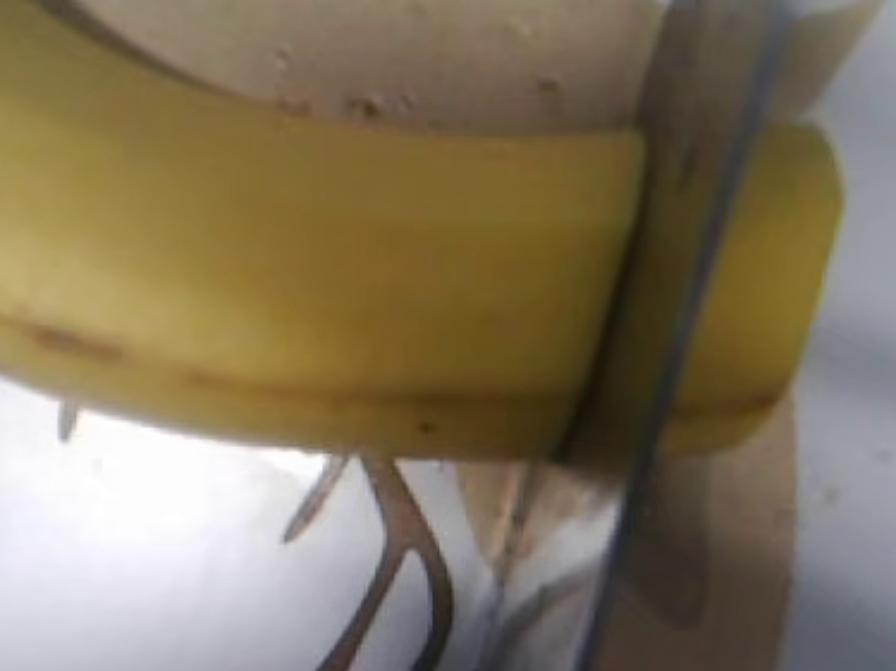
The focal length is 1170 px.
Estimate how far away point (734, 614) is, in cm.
13.5
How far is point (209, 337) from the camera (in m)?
0.10
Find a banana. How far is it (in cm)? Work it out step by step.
Pixel: (166, 251)
Opposite edges: (62, 391), (153, 70)
Span in the image = sqrt((153 - 62)^2 + (391 - 70)^2) = 334 px
Actual span: about 2.9 cm
Distance from the camera = focal length * actual span / span in the image = 1170 * 2.9 / 334 = 10.2 cm
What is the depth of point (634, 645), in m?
0.14
